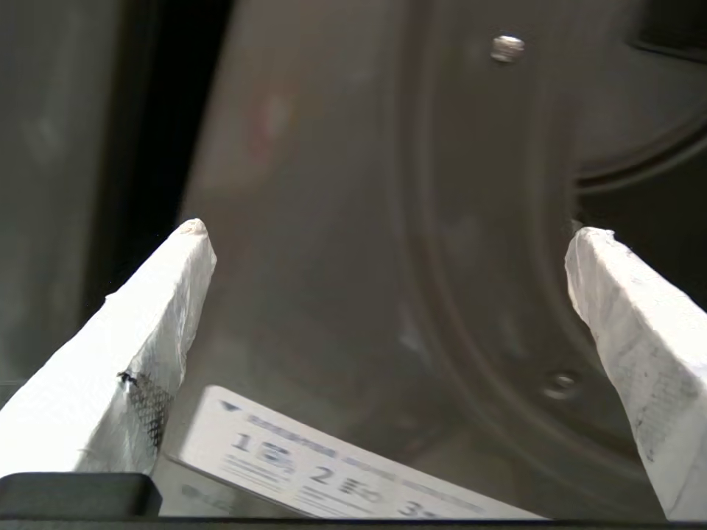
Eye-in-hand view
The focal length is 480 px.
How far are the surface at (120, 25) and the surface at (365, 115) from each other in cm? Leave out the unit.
12.0

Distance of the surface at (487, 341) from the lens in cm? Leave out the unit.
27.3

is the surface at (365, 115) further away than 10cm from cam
yes

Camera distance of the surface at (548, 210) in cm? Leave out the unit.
23.4

